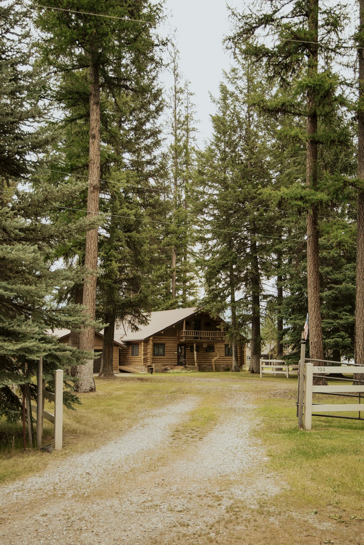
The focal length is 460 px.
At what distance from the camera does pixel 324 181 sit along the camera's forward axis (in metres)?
15.6

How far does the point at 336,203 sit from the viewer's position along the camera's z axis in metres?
24.3

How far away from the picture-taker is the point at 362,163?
51.7 ft

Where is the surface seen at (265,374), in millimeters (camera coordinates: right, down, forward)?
(5653, 6940, 31469)

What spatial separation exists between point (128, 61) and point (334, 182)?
8902mm

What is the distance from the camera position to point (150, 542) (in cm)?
420

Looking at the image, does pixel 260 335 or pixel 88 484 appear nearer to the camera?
pixel 88 484

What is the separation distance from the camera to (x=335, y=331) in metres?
24.1

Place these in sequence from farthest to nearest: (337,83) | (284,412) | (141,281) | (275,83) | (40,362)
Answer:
(141,281) → (275,83) → (337,83) → (284,412) → (40,362)

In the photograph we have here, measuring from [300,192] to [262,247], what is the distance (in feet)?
48.5

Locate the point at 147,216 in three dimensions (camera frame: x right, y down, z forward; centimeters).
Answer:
(-231, -378, 3136)

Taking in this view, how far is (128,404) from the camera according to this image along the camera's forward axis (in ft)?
44.1

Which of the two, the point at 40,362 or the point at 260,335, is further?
the point at 260,335

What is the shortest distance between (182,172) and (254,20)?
31.4 m

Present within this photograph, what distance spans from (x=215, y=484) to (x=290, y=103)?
13.7 metres

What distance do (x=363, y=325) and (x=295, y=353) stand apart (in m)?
11.5

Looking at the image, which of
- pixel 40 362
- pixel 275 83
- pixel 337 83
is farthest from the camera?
pixel 275 83

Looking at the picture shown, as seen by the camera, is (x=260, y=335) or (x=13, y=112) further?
(x=260, y=335)

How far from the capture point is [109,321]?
982 inches

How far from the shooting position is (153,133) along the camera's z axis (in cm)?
2938

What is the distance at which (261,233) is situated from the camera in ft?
99.1

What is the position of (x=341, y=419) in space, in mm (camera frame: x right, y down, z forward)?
(3684, 3407, 10688)

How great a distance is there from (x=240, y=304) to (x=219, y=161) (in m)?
9.95
